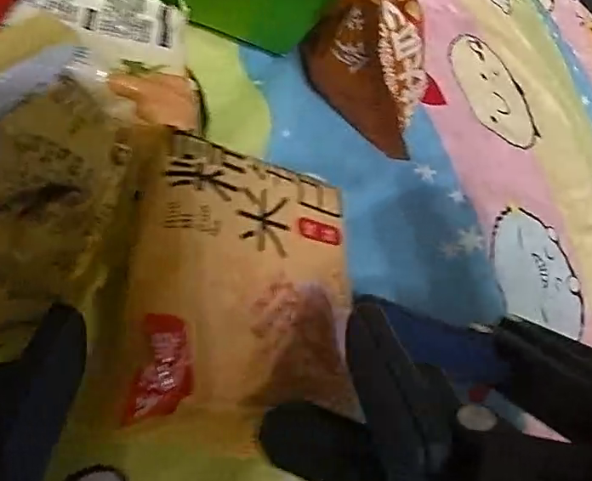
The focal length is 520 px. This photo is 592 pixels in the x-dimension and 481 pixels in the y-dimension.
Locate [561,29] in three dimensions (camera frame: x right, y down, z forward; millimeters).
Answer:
(401, -293, 650)

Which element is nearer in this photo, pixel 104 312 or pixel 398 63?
pixel 104 312

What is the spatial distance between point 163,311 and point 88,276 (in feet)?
0.071

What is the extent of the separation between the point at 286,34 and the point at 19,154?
5.56 inches

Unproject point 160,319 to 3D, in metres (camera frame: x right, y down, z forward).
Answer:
(-0.028, 0.017, 0.107)

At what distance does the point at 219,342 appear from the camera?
114 mm

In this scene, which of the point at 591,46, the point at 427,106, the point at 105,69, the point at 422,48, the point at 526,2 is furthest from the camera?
the point at 591,46

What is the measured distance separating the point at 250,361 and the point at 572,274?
26.6cm

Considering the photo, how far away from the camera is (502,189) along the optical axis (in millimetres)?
287

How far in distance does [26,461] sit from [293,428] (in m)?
0.056

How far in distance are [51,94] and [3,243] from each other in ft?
0.103

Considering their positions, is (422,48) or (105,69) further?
(422,48)

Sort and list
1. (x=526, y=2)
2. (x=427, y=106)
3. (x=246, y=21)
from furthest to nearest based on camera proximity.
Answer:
1. (x=526, y=2)
2. (x=427, y=106)
3. (x=246, y=21)

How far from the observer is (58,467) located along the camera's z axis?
0.347 ft

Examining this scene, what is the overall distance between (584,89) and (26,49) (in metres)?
0.636

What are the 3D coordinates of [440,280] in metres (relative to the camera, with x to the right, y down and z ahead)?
(0.063, 0.018, 0.221)

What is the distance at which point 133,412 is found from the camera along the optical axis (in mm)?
103

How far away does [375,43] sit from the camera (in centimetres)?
18.4

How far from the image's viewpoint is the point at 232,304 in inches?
4.69

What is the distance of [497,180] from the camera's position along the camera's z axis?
11.31 inches

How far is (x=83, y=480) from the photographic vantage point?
107mm

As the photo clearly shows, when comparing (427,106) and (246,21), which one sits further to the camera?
(427,106)

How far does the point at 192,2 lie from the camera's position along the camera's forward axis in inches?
7.11
